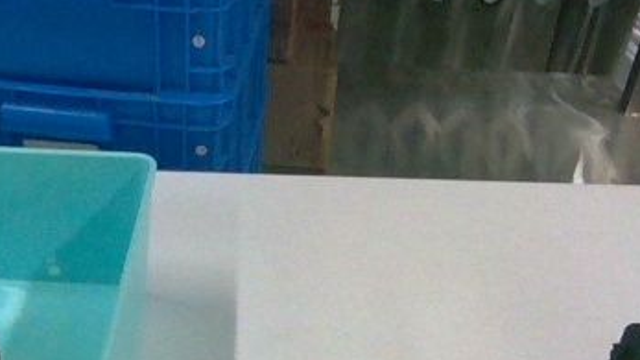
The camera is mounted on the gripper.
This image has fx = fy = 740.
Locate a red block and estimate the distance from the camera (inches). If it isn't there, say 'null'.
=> null
